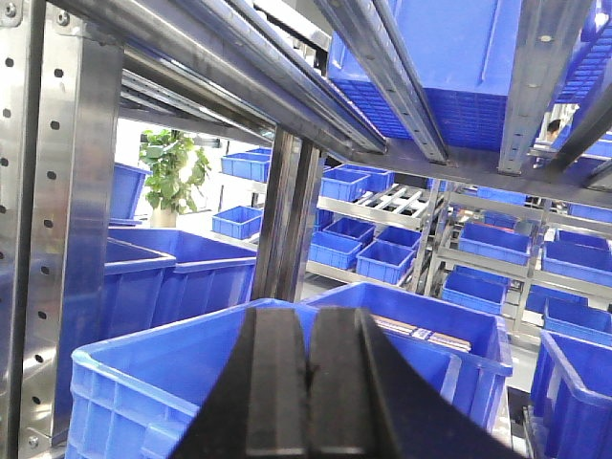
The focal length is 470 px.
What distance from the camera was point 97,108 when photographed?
0.49 m

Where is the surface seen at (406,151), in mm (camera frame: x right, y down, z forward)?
(233, -145, 1089)

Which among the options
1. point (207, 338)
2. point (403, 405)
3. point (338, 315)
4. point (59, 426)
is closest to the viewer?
point (403, 405)

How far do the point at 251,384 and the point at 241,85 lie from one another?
586mm

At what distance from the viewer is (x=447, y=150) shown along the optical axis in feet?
3.39

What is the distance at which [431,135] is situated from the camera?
79.9 centimetres

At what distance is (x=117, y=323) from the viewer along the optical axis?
0.77 metres

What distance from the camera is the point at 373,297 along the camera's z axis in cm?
119.7

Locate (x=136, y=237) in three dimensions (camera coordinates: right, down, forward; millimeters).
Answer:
(-442, 60, 1245)

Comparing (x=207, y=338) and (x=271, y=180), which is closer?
(x=207, y=338)

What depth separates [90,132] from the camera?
1.603ft

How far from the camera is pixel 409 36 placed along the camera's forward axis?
651 mm

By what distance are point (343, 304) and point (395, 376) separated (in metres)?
0.98

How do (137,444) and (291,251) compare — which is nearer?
(137,444)

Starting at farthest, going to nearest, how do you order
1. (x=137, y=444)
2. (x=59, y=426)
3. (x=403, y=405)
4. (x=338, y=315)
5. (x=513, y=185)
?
(x=513, y=185), (x=59, y=426), (x=137, y=444), (x=338, y=315), (x=403, y=405)

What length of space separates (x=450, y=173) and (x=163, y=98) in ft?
2.15

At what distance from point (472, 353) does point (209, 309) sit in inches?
23.96

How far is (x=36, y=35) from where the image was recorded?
457 mm

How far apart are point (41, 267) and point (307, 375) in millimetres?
491

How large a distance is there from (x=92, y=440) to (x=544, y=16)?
48.3 cm

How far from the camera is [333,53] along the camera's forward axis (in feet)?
2.27

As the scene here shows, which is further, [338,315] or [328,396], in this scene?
[338,315]

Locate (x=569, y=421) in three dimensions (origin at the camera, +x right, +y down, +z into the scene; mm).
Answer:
(387, 303, 701)
